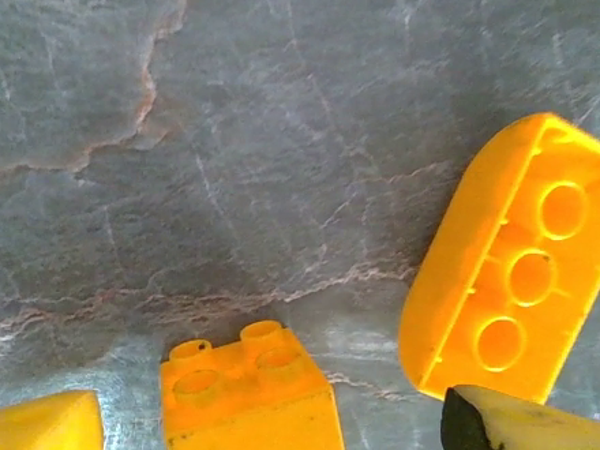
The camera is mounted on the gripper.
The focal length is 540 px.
please estimate depth for the upside-down curved yellow brick at pixel (520, 263)
4.8 inches
Is pixel (379, 315) more remote from the camera than the yellow studded brick at pixel (254, 434)?
yes
Distance of pixel (479, 404) from the lens?
3.3 inches
Pixel (258, 397) is less than 3 inches from camera, true?
no
Pixel (126, 293) closer than 9 inches to the lens?
yes
